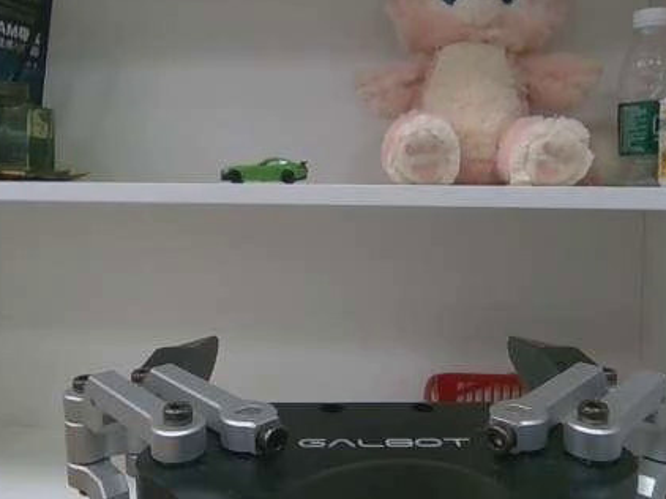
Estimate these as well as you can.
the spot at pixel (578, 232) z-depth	748 millimeters
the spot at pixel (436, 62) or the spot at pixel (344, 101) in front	the spot at pixel (436, 62)
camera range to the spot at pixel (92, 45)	818 millimeters
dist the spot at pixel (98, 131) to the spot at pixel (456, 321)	534 millimeters
